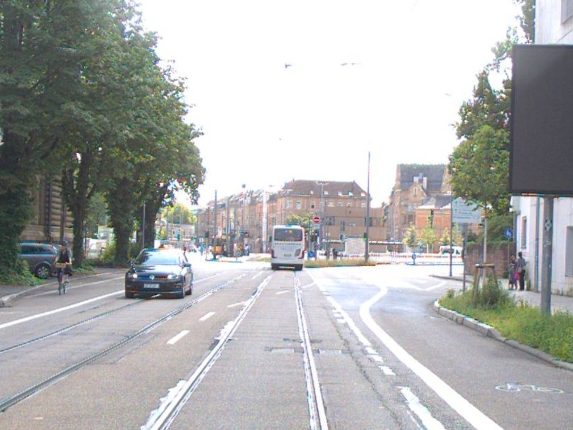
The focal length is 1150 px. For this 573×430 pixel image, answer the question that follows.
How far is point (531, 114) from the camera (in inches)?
973

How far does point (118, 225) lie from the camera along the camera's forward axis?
75876 mm

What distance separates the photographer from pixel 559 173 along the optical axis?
24605 millimetres

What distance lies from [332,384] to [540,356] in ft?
22.8

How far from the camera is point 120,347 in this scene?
18.1m

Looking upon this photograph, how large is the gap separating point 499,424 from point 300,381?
142 inches

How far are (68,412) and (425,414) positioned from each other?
133 inches

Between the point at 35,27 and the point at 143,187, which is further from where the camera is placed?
the point at 143,187

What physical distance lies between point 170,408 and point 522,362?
785 centimetres

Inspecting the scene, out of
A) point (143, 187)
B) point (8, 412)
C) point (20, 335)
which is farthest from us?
point (143, 187)

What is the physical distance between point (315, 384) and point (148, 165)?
2390 inches

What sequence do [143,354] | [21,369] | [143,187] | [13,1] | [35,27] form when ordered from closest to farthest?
1. [21,369]
2. [143,354]
3. [13,1]
4. [35,27]
5. [143,187]

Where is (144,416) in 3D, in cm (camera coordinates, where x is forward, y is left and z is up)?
(1055, 131, -177)

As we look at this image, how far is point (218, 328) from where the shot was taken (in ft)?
74.0

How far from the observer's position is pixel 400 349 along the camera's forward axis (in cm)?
1908

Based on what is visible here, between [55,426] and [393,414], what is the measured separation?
3.23 m

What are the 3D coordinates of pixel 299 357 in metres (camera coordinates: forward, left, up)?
(16.79, -0.19, -2.00)

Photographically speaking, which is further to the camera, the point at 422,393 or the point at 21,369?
the point at 21,369

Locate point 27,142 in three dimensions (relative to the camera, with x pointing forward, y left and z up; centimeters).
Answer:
(4370, 978, 261)

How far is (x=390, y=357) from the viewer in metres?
17.3

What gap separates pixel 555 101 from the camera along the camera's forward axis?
24630 millimetres

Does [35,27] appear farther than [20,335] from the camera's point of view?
Yes

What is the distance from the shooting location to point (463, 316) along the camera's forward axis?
27.9 m
